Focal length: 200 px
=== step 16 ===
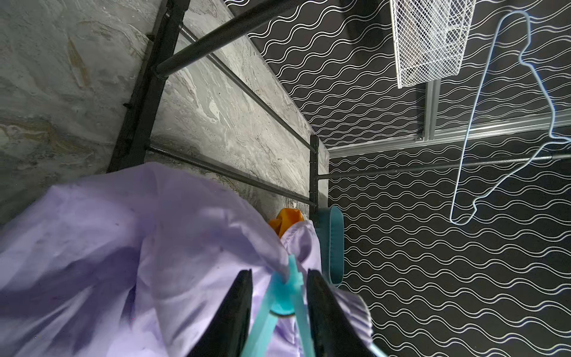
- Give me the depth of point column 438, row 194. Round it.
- 72 centimetres
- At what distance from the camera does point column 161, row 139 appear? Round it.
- 29 centimetres
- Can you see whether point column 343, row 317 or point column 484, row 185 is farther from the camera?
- Point column 484, row 185
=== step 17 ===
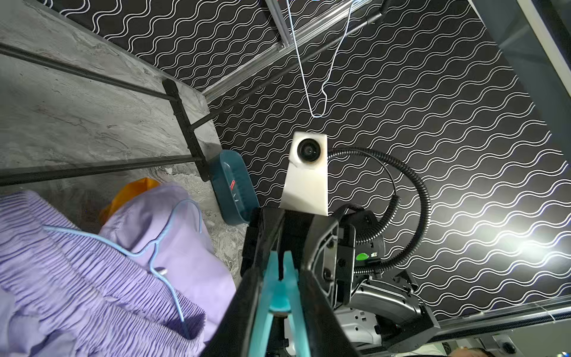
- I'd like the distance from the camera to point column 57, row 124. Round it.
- 33 centimetres
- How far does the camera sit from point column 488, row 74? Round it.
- 58 centimetres
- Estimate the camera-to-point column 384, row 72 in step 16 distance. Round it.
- 59 centimetres
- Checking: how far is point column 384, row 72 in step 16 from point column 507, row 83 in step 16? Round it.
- 34 centimetres
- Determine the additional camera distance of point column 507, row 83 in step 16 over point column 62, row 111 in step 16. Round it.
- 36 centimetres
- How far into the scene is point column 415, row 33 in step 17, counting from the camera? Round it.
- 65 centimetres
